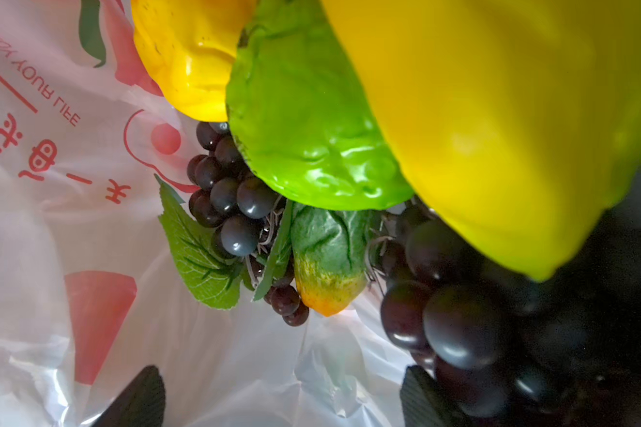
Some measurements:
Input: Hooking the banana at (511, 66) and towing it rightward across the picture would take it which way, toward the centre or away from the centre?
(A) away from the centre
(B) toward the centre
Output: A
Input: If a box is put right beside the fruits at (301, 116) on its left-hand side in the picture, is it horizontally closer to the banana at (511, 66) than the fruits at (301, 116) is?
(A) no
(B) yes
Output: A
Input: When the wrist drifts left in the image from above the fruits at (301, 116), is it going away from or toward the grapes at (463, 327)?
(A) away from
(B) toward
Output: A
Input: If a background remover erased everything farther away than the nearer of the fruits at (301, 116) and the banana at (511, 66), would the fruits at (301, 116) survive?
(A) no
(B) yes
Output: A
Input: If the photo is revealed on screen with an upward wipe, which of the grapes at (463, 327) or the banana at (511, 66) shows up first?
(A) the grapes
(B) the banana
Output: A
